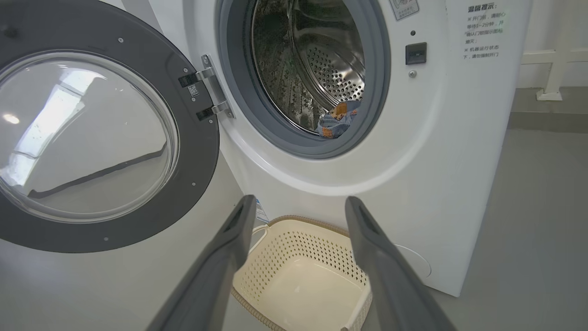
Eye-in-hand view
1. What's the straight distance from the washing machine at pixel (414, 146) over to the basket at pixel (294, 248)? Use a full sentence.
A straight line from the washing machine at pixel (414, 146) to the basket at pixel (294, 248) would be 41.8cm long.
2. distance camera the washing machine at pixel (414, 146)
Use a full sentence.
The camera depth at the washing machine at pixel (414, 146) is 30.4cm.
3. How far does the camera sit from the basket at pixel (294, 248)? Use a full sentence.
The basket at pixel (294, 248) lies at roughly 59.8cm from the camera.
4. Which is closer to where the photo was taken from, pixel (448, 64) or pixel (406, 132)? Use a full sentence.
Of pixel (448, 64) and pixel (406, 132), nearest the camera position is pixel (448, 64).
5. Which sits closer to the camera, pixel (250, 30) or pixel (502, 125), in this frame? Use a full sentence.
Of pixel (250, 30) and pixel (502, 125), the lower depth value goes to pixel (502, 125).
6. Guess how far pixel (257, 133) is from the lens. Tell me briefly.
The camera sees pixel (257, 133) at a depth of 51.7cm.
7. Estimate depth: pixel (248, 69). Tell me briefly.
Pixel (248, 69) is at a depth of 48.7cm.
